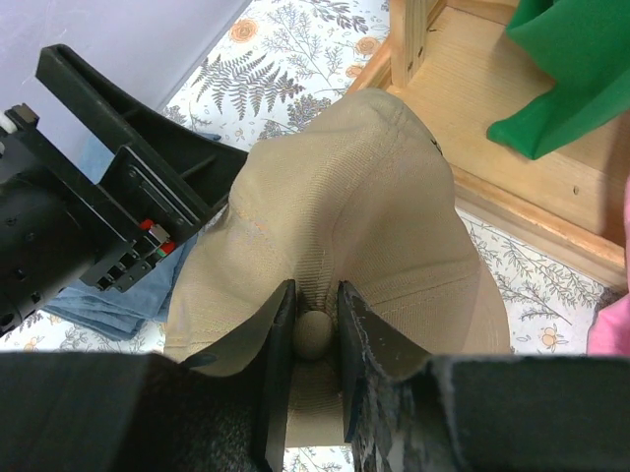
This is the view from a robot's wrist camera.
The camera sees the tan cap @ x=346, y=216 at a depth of 16 centimeters.
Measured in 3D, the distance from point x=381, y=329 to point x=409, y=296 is 8 centimeters.
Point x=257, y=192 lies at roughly 18 centimeters from the camera.
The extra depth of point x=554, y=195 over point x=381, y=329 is 28 centimeters.
